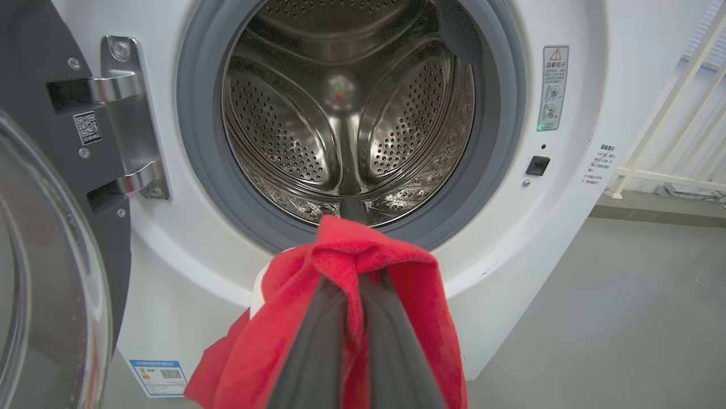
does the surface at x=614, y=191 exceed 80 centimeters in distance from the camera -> yes
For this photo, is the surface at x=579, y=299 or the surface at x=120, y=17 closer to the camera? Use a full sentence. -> In the comparison between the surface at x=579, y=299 and the surface at x=120, y=17, the closer to the camera is the surface at x=120, y=17.
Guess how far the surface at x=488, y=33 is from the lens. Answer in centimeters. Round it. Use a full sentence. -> The distance between the camera and the surface at x=488, y=33 comes out to 23 centimeters.
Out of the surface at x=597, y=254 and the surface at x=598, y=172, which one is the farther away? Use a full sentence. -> Checking the surface at x=597, y=254 against the surface at x=598, y=172, the farther from the camera turns out to be the surface at x=597, y=254.
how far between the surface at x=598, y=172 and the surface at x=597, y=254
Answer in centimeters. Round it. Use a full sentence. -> The direct distance between the surface at x=598, y=172 and the surface at x=597, y=254 works out to 95 centimeters.
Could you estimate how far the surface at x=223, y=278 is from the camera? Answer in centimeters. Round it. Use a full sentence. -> By my estimate, the surface at x=223, y=278 is 33 centimeters from the camera.
